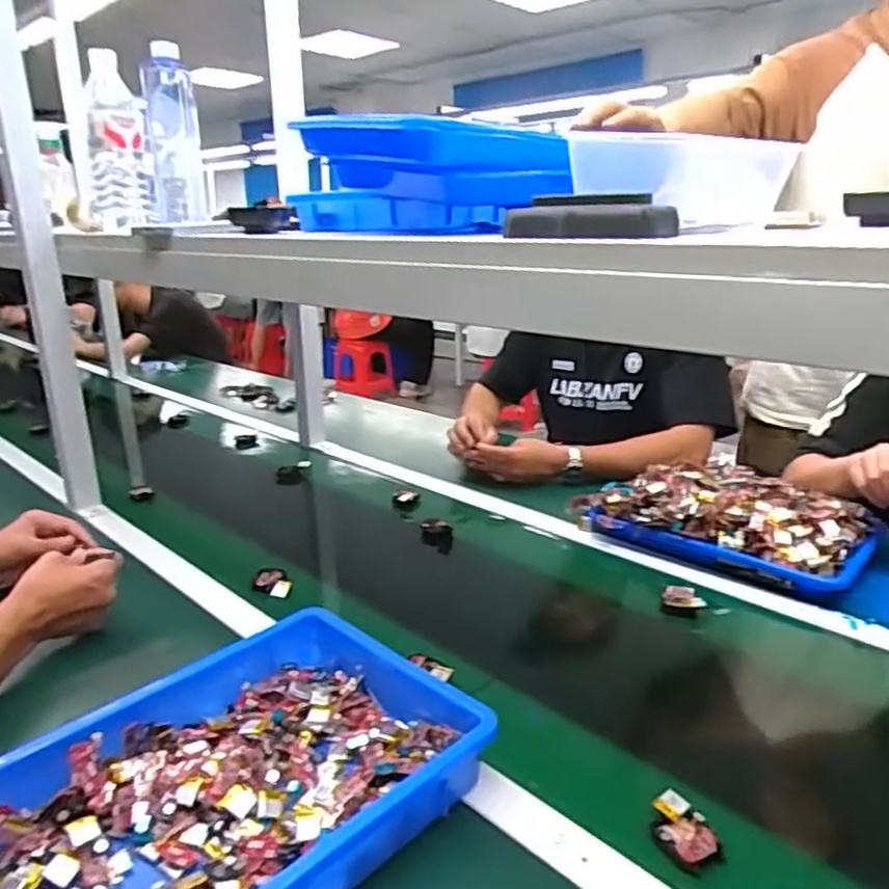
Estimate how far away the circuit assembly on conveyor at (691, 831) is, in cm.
49.8
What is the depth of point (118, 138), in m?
0.89
